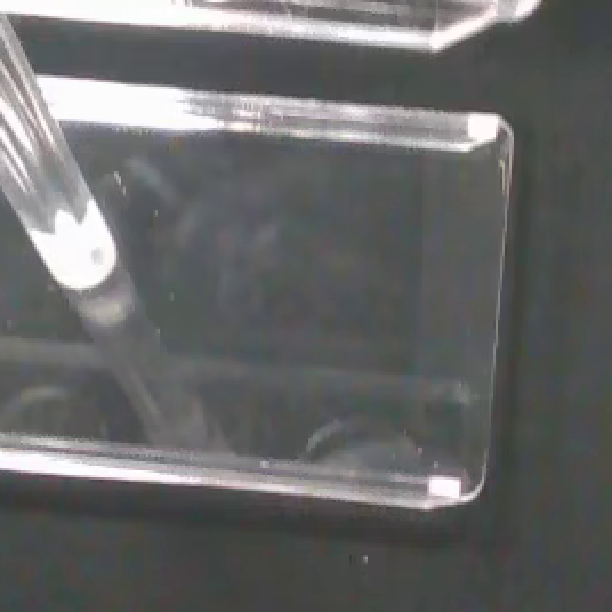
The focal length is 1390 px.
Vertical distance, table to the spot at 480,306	0.000 metres
